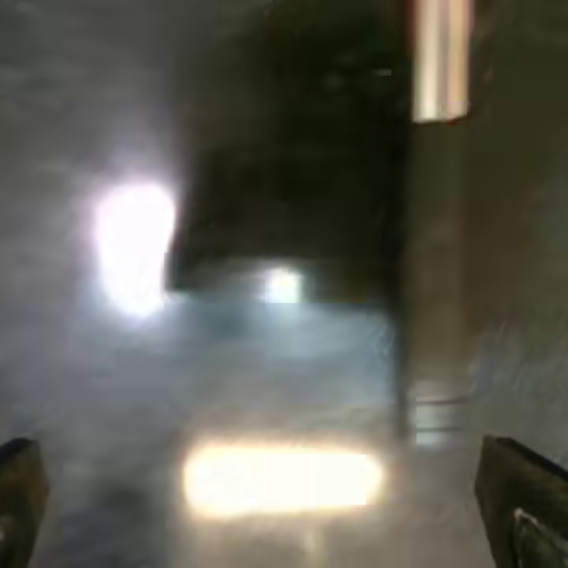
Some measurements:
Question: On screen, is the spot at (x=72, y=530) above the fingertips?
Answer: nope

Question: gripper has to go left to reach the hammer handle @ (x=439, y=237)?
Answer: nope

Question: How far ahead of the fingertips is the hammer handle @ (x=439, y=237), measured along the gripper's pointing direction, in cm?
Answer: 8.1

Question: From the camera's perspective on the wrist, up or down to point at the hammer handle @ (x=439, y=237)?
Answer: up

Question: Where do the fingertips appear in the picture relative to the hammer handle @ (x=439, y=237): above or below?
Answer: below

